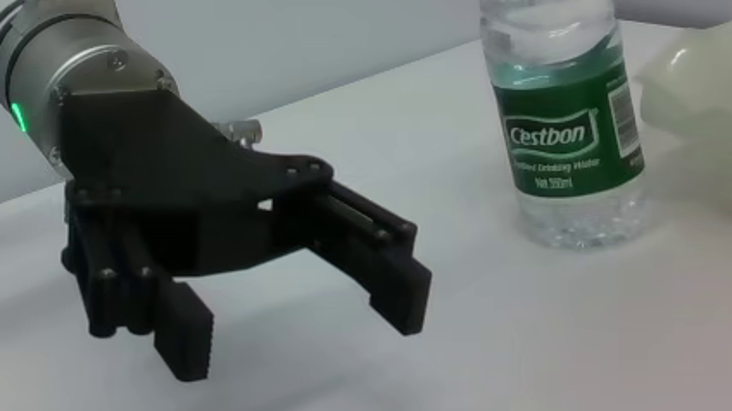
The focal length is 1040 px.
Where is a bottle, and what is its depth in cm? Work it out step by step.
Pixel: (551, 95)
Opposite edges: (487, 69), (620, 39)
Size in pixels = sqrt((620 - 487)^2 + (69 - 39)^2) = 136 px
Actual size: about 5.9 cm
Depth = focal length * actual size / size in pixels = 1040 * 5.9 / 136 = 45.1 cm
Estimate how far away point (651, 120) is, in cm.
48.7
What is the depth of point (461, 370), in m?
0.42
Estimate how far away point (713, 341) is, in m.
0.39
